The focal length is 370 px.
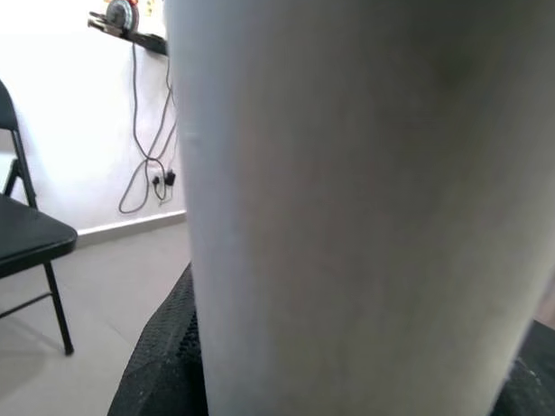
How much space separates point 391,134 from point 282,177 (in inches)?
0.61

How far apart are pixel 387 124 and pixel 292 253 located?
23mm

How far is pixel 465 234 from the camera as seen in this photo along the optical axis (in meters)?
0.052

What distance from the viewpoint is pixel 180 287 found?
7.5 centimetres

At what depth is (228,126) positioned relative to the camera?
0.170 feet

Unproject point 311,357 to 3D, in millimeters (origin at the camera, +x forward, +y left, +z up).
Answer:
(61, -6, -25)

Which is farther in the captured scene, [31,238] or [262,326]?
[31,238]

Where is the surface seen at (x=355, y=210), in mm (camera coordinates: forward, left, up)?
(52, -11, 0)

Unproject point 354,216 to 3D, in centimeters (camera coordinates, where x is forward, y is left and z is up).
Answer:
(5.2, -1.1, -0.1)

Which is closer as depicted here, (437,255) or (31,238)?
(437,255)

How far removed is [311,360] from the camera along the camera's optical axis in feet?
0.202

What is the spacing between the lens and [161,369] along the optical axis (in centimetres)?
6.1

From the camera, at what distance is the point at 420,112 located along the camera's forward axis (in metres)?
0.046

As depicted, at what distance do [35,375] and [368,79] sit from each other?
1.082 metres

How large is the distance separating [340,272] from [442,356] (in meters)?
0.024

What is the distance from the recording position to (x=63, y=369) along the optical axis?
35.03 inches

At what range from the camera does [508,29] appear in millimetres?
42

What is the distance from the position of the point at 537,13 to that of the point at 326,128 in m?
0.027

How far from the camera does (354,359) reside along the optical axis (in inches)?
2.39
